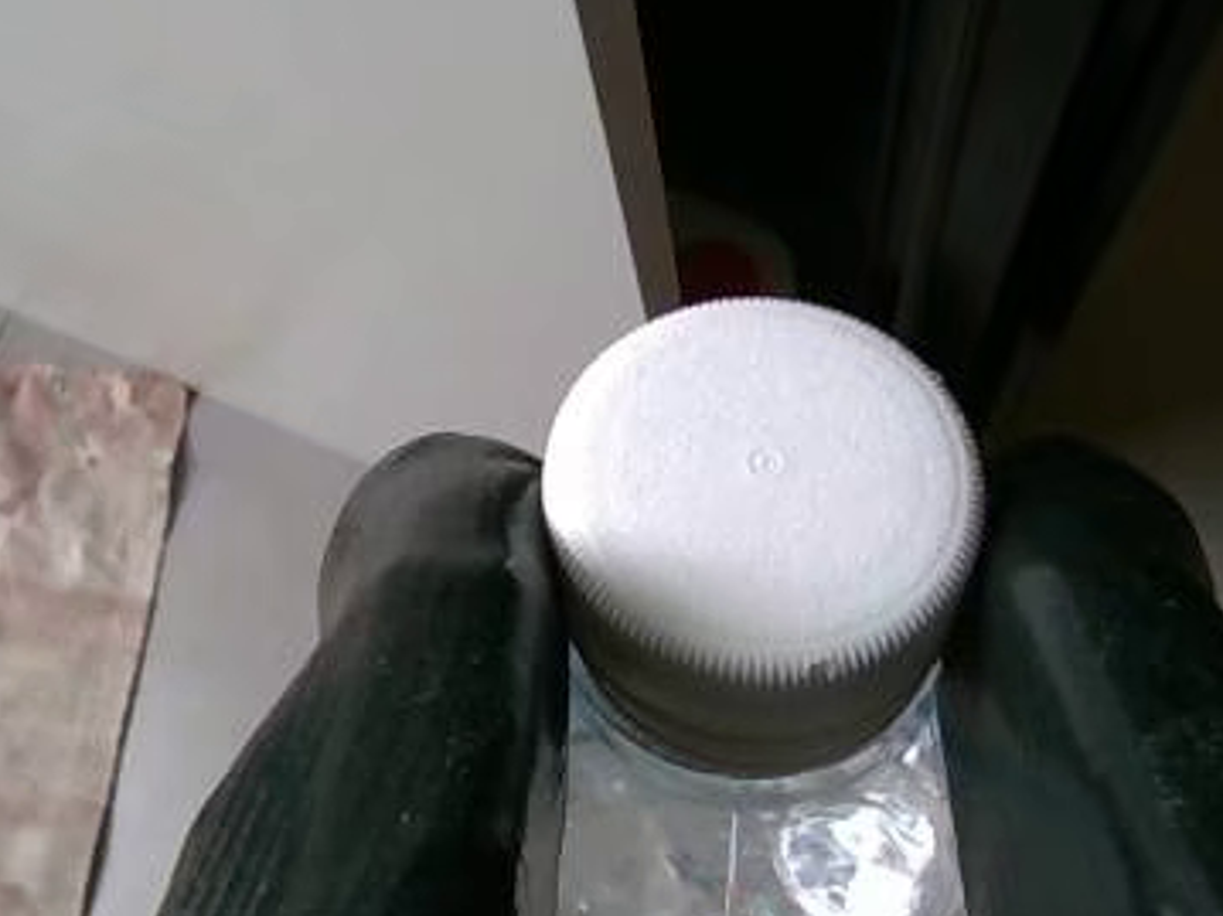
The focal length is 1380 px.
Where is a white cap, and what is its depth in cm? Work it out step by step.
Position in the image: (761, 471)
Endpoints: (761, 301), (761, 771)
Size in pixels = 771 - 301 = 470 px
True size: about 3.1 cm
Distance = focal length * true size / size in pixels = 1380 * 3.1 / 470 = 9.1 cm
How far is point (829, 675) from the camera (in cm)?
8.0
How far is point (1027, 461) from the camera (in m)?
0.086
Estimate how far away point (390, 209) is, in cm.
38.7
